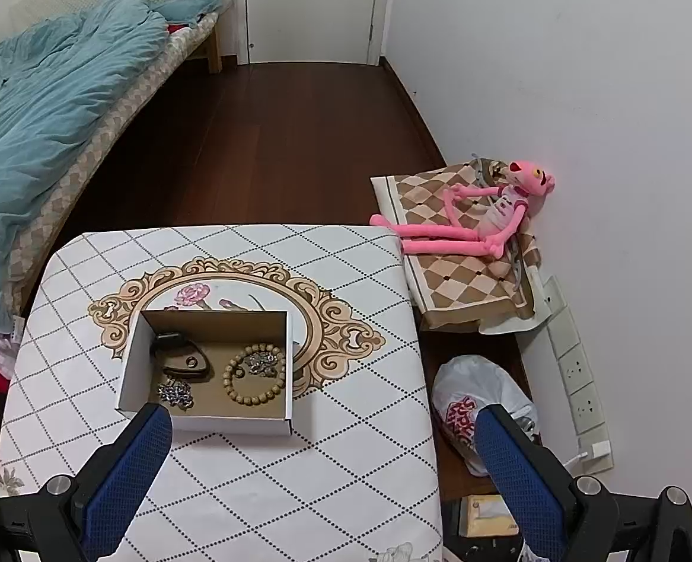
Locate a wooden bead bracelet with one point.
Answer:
(254, 376)

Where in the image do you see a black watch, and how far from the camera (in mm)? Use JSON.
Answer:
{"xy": [183, 358], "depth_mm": 411}

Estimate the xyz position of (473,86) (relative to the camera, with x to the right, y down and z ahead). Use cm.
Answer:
(43.6, -65.7, 105.7)

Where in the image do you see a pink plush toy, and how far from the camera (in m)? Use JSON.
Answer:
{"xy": [479, 223], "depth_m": 0.884}

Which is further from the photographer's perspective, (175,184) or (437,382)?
(175,184)

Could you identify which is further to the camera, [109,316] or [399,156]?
[399,156]

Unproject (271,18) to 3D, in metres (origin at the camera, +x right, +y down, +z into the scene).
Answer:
(-0.430, -1.668, 1.845)

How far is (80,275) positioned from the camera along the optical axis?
18.50 inches

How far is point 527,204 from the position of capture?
76.6 centimetres

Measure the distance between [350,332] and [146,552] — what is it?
0.37 meters

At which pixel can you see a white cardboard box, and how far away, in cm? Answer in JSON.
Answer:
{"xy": [130, 366], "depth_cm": 33.7}

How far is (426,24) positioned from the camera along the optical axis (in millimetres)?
1373

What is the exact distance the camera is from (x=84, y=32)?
1.10m

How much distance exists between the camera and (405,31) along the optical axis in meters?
1.68

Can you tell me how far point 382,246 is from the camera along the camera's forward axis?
55.7cm

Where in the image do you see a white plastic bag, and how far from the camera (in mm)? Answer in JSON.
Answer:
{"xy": [480, 379], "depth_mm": 781}

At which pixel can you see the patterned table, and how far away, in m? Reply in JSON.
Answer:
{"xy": [266, 492], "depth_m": 0.334}

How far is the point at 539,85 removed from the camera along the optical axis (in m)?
0.72

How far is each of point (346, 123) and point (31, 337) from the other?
5.212ft

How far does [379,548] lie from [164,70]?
1507mm

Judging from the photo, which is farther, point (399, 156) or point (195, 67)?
point (195, 67)

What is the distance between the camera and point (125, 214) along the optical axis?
45.85 inches

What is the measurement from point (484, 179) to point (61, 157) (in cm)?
106.5
